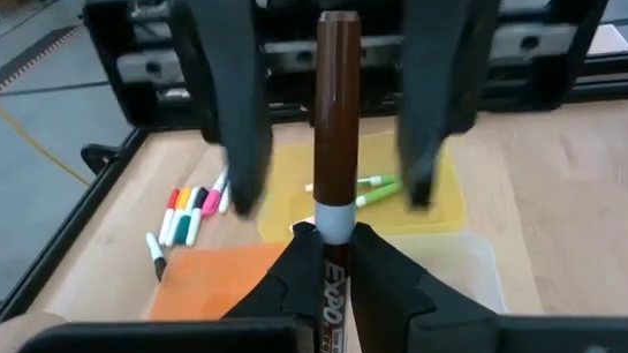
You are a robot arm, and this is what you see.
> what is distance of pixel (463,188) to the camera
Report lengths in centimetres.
41.7 centimetres
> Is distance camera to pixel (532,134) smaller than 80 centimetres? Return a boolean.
True
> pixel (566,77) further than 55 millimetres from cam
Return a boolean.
True
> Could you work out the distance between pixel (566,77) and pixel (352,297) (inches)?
4.4 inches
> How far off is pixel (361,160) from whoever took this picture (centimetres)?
47.2 centimetres
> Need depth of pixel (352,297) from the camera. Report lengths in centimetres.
9.2 centimetres
